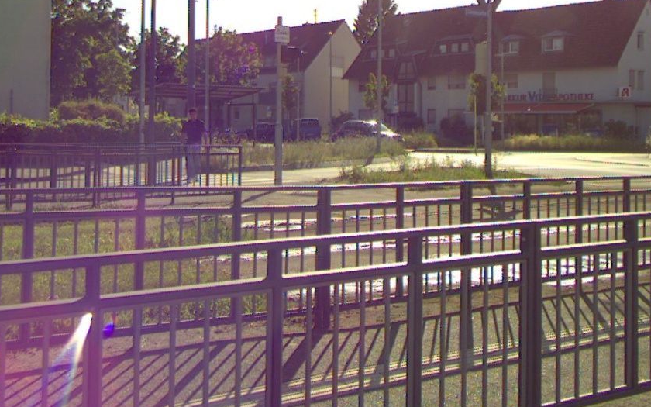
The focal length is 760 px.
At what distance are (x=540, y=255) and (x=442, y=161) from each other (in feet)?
47.7

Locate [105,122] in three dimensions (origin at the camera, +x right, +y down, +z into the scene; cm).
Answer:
(-728, -251, 2441)

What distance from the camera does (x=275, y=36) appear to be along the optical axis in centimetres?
1587

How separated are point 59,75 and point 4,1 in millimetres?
21713

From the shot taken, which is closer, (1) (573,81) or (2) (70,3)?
(2) (70,3)

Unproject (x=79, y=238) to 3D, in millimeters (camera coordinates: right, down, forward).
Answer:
(-2711, 379, 8217)

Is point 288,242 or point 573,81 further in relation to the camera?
point 573,81

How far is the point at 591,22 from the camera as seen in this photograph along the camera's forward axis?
59877mm

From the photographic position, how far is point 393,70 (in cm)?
6985

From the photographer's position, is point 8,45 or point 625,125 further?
point 625,125

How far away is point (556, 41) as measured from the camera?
60406 millimetres

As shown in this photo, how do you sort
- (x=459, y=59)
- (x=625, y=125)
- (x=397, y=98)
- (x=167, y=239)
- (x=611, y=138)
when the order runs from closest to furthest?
(x=167, y=239) < (x=611, y=138) < (x=625, y=125) < (x=459, y=59) < (x=397, y=98)

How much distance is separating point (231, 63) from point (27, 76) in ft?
150

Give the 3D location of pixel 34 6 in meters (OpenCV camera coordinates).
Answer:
(-11.23, -7.26, 27.76)

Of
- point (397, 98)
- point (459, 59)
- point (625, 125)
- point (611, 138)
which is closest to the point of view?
point (611, 138)

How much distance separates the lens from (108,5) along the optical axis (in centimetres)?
5079

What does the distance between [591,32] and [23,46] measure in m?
44.8

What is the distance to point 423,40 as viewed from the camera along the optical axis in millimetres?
69961

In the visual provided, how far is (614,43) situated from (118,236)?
5494cm

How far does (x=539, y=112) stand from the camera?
201 feet

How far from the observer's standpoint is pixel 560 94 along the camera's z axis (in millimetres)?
58427

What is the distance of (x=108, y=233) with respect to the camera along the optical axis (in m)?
8.50

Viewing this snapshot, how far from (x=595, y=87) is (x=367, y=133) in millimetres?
28797
